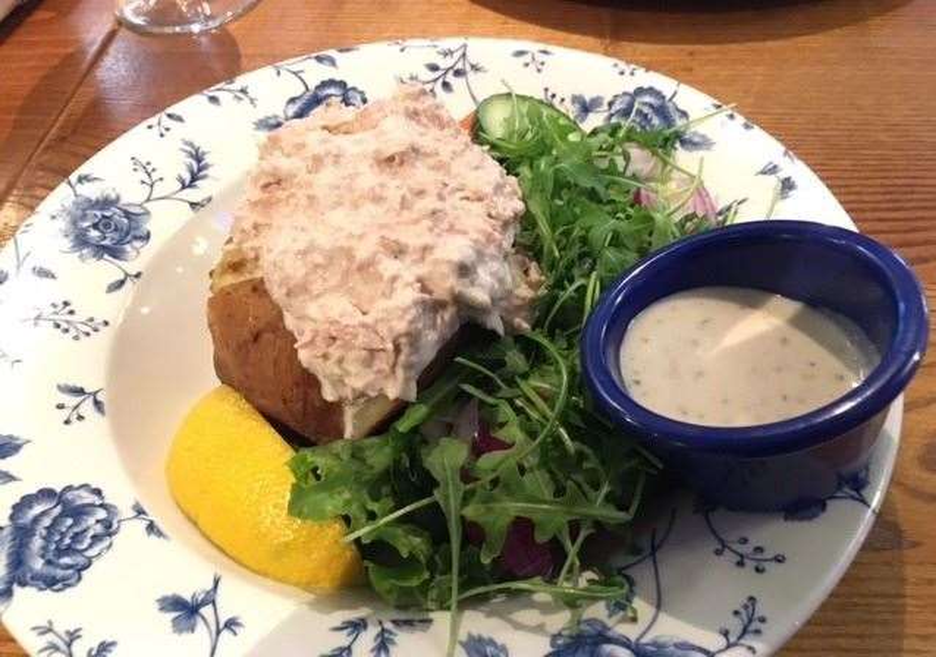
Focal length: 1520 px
<question>I'm trying to tell which is farther from the camera, the surface at 414,230 or the cucumber slice. Answer in a sentence.</question>
<answer>Looking at the surface at 414,230 and the cucumber slice, the one further back is the cucumber slice.</answer>
<question>Checking: how far is the cucumber slice located at 517,115 from the tuna mayo topping located at 382,239? Answer in meters. Answer in a sentence.</question>
<answer>The cucumber slice located at 517,115 and the tuna mayo topping located at 382,239 sit about 0.116 m from each other.</answer>
<question>between the lemon wedge and the surface at 894,185 which is further from camera
Answer in a sentence.</question>
<answer>Of the lemon wedge and the surface at 894,185, the one with the larger depth is the surface at 894,185.</answer>
<question>Depth of the green salad garnish from the viewer? Answer in meters. Answer in a sentence.</question>
<answer>The range from the camera to the green salad garnish is 0.429 m.</answer>
<question>How much distance separates the camera from the surface at 236,380? Answer in meters. Answer in a sentence.</question>
<answer>From the look of it, the surface at 236,380 is 0.460 m from the camera.</answer>
<question>Distance of the tuna mayo topping from the lens? Answer in meters. Answer in a sentence.</question>
<answer>The camera is separated from the tuna mayo topping by 0.418 m.</answer>
